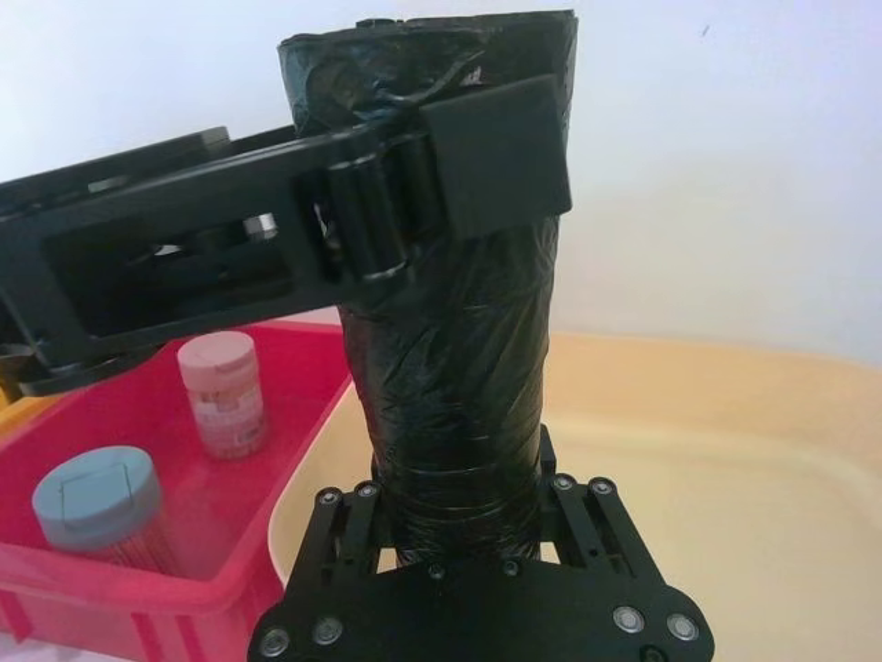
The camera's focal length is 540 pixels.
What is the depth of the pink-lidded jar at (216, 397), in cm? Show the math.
Physical size ≈ 4.6 cm
Edges: (191, 403), (261, 388)
Size in the image = √((261 - 191)² + (403 - 388)²) = 72 px
Distance = focal length · physical size / size in the image = 540 · 4.6 / 72 = 34.5 cm
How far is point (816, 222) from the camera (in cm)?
37.8
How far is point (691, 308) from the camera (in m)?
0.431
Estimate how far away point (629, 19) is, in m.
0.352
